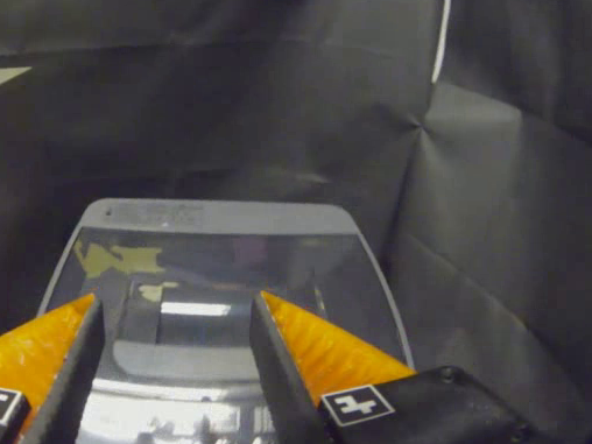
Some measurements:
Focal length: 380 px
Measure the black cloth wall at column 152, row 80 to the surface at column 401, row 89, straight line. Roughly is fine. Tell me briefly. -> Close to 0.54 meters.
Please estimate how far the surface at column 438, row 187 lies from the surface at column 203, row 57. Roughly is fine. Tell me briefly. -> Roughly 0.60 meters in a straight line.
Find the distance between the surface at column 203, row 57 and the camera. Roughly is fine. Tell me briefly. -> Roughly 0.69 meters.
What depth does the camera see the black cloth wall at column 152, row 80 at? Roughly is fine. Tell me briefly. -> 0.69 meters from the camera.
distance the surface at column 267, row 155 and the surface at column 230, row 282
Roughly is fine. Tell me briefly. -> Around 0.54 meters, point to point.
